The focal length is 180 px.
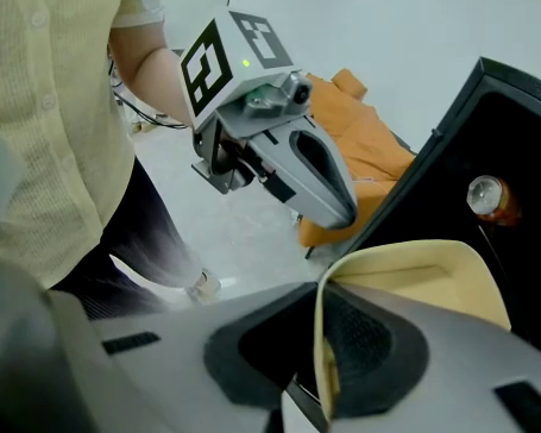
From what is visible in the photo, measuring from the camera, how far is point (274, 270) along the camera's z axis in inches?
40.06

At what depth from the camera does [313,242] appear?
0.876 metres

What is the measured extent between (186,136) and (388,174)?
69.70 inches

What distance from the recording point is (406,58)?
586mm

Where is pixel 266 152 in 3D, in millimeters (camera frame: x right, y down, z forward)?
(-4, -44, 121)

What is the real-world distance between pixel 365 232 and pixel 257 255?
821mm

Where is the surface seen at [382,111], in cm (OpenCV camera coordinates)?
(68.4, -67.1, 86.3)

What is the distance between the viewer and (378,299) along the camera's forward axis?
0.076 metres

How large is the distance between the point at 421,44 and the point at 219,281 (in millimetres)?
1716

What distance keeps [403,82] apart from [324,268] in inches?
47.65

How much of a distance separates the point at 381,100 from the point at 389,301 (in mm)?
1274

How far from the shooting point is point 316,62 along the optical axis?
139.0 centimetres

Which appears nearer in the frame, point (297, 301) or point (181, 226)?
point (297, 301)

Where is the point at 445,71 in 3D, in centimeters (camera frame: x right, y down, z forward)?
(79.1, -68.7, 41.6)

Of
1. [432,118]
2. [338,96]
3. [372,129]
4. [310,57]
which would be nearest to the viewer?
[432,118]

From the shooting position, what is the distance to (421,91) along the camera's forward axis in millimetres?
575

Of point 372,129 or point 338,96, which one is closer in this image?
point 372,129

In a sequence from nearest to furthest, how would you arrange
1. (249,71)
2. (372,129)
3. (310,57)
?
(249,71), (372,129), (310,57)

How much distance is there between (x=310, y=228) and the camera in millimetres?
810

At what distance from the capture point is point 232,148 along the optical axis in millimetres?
156

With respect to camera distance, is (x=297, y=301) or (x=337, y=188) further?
(x=337, y=188)

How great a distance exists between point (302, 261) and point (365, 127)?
876 millimetres

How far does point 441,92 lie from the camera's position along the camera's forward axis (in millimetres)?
475
